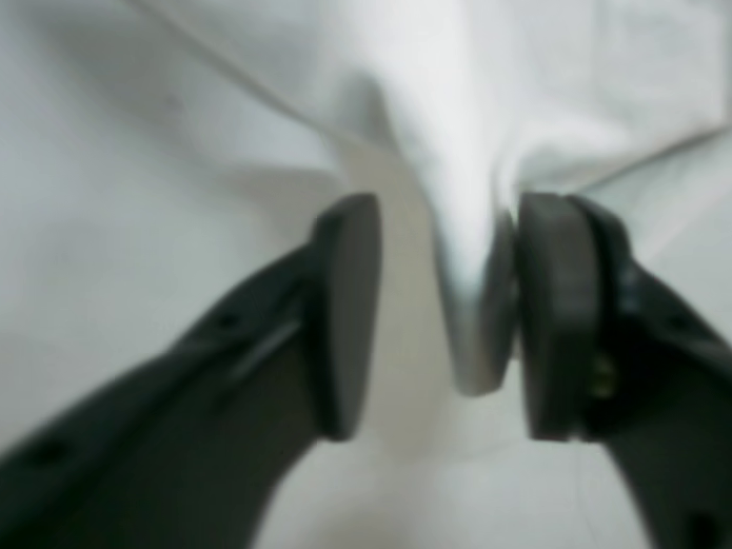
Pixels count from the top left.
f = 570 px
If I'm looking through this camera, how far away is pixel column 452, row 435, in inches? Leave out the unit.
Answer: 6.2
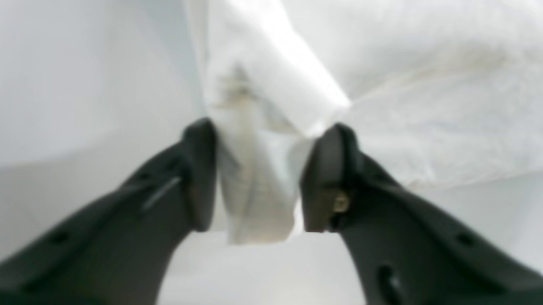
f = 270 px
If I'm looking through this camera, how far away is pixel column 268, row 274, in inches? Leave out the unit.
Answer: 5.5
